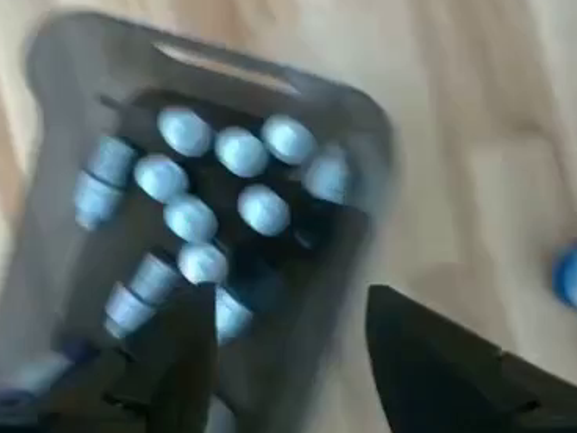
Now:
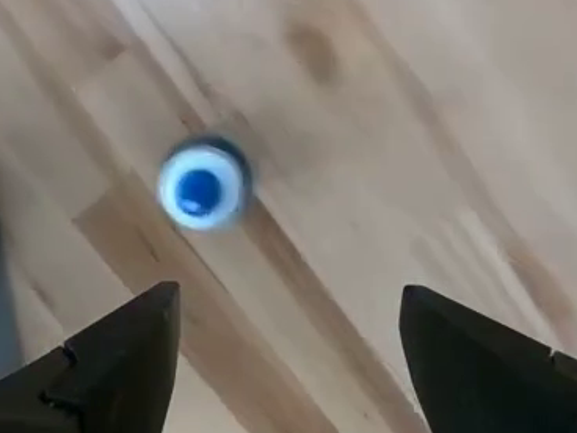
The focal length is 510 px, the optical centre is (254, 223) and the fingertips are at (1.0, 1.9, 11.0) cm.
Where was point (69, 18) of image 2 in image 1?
[498, 80]
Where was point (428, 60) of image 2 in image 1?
out of view
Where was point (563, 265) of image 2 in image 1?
out of view
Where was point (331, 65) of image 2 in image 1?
out of view
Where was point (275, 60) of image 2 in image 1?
out of view
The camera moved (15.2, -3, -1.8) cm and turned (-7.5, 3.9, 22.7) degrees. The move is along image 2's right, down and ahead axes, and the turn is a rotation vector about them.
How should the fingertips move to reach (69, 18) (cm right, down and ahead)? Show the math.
Same point in image 1: (498, 80)
Lens distortion: small
With the camera's turn undone = (498, 80) rotated by (7.5, -3.9, -22.7) degrees = (381, -70)
Disparity in x = 381 − 69 = 312 px
Pixels from centre = 381 − 254 = 127 px
Depth = (focal length × move right − pixels from centre × move ahead) / disparity = (510 × 15.2 − 127 × (-1.8)) / 312 = (7752 − (-228.6)) / 312 = 7980.6 / 312 = 25.6 cm
Right of the camera ≈ -9.4 cm
Down from the camera ≈ -10.4 cm
From the fingertips = (right, down, depth) − fingertips = (-9.4, -10.4, 25.6) − (1.0, 1.9, 11.0) = (-10.4, -12.3, 14.6) cm
If I closed now, would that point be between the fingertips? no
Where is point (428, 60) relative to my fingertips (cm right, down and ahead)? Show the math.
Same point in image 1: out of view, so can't triangulate
Estimated depth ≈ 25.4 cm
Right of the camera = (x − centre x) × depth / focal length = (428 − 254) × 25.4 / 510 = 8.7 cm
Down from the camera = (y − centre y) × depth / focal length = (60 − 223) × 25.4 / 510 = -8.1 cm
From the fingertips = (right, down, depth) − fingertips = (8.7, -8.1, 25.4) − (1.0, 1.9, 11.0) = (7.7, -10.0, 14.4) cm
If I closed now, would that point be between the fingertips? no
